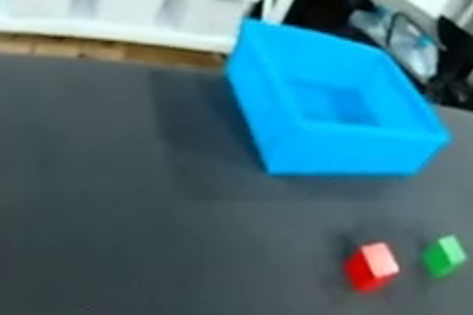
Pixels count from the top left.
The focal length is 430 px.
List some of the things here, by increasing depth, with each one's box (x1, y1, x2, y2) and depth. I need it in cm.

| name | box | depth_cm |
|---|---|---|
| red cube | [346, 243, 399, 292] | 34.6 |
| green cube | [422, 235, 467, 278] | 40.1 |
| blue plastic bin | [227, 20, 448, 174] | 52.4 |

